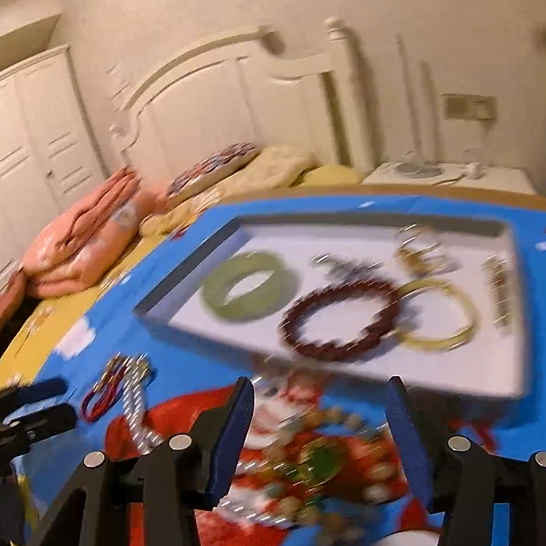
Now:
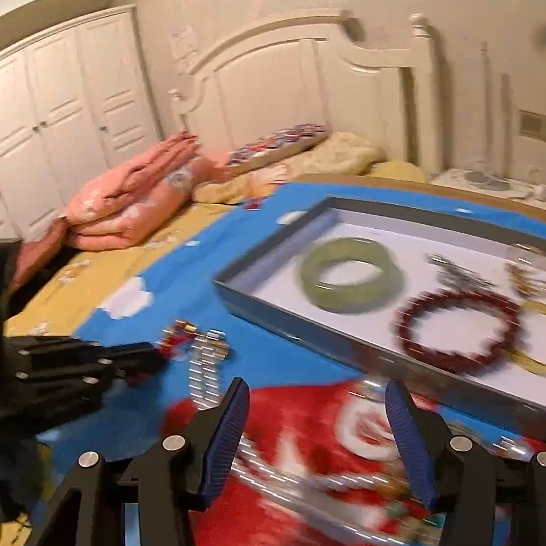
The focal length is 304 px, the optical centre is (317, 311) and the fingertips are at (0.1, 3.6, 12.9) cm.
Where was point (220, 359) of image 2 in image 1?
[144, 380]
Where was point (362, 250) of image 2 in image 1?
[258, 261]
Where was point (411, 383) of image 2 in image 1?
[298, 377]
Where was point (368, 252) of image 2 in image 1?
[263, 262]
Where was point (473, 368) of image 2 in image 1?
[352, 355]
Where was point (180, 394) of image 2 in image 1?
[117, 414]
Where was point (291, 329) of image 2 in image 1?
[197, 344]
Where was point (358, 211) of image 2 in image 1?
[265, 225]
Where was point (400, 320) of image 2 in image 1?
[285, 321]
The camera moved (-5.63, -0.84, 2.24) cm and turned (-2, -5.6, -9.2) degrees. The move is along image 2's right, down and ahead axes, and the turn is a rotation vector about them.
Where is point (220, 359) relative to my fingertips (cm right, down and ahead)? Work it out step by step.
Match in image 1: (144, 380)
Lens distortion: too large to triangulate
Depth by eye ≈ 20.5 cm
Right of the camera ≈ -6.8 cm
Down from the camera ≈ 3.5 cm
Offset = (right, down, depth) - fingertips = (-6.8, 3.5, 20.5) - (0.1, 3.6, 12.9) = (-6.9, -0.1, 7.6) cm
Between the fingers? no
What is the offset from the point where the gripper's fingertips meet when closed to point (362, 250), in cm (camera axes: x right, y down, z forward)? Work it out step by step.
Match in image 1: (258, 261)
Lens distortion: small
With the camera's turn undone = (258, 261) rotated by (2, 5.6, 9.2) degrees = (297, 244)
Shift in x = 297 - 362 = -65 px
Pixels from centre = 297 - 317 = -20 px
Depth = (focal length * move right - pixels from centre * move ahead) / shift = (304 * (-5.63) - (-20) * 2.24) / (-65) = (-1711.52 - (-44.8)) / (-65) = -1666.72 / (-65) = 25.6 cm
Right of the camera ≈ 3.9 cm
Down from the camera ≈ -5.3 cm
Offset = (right, down, depth) - fingertips = (3.9, -5.3, 25.6) - (0.1, 3.6, 12.9) = (3.8, -8.9, 12.7) cm
Between the fingers? no
